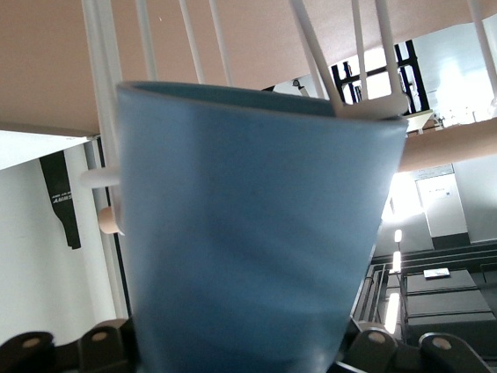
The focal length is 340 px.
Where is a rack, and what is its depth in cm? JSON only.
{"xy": [100, 83], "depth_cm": 16.0}
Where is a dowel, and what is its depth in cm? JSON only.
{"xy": [478, 141], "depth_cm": 11.9}
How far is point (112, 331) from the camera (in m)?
0.111
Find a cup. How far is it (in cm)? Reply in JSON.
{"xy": [248, 240], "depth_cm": 8.1}
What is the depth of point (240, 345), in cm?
9.2
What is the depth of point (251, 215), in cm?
7.9
